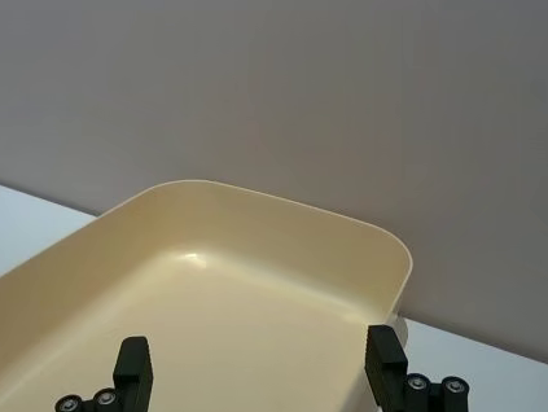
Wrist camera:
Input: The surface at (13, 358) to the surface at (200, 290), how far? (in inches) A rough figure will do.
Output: approximately 6 in
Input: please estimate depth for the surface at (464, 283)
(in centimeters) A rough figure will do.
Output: approximately 42 cm
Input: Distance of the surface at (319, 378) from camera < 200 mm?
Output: no
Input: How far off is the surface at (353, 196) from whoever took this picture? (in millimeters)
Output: approximately 425 mm
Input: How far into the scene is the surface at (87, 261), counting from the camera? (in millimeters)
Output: approximately 415 mm
